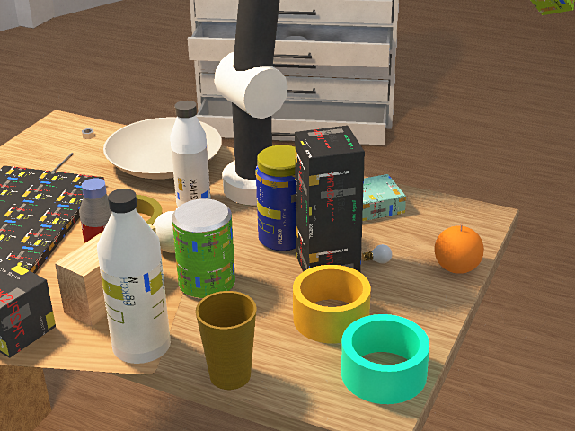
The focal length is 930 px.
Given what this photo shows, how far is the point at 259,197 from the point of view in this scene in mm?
1236

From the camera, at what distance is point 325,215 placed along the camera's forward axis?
3.751 ft

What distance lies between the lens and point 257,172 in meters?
1.222

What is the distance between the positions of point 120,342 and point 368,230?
41.0cm

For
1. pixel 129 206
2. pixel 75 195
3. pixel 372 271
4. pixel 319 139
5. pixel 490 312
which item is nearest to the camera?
pixel 129 206

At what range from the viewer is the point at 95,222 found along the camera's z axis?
1186 millimetres

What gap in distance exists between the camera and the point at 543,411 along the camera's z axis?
213.6 centimetres

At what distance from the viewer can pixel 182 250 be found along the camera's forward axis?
3.751 ft

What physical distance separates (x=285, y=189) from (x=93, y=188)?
24.5 cm

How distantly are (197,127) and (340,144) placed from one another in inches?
10.36

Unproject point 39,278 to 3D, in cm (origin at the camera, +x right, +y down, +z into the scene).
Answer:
(-29.4, 7.5, 109.9)

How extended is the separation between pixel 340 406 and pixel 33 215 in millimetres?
565

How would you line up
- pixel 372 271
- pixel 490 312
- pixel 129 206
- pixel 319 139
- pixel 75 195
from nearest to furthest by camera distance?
pixel 129 206
pixel 319 139
pixel 372 271
pixel 75 195
pixel 490 312

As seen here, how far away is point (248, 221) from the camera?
52.46 inches

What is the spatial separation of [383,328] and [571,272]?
5.460ft

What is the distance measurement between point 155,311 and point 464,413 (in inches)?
49.90

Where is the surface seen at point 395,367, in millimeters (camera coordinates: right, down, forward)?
(117, 164, 996)

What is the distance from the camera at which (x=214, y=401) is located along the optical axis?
41.27 inches

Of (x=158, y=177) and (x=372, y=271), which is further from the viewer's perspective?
(x=158, y=177)

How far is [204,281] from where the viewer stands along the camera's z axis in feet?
3.803

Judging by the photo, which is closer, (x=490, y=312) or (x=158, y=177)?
(x=158, y=177)

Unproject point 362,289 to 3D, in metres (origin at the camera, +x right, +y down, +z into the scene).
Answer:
(0.091, 0.090, 1.124)
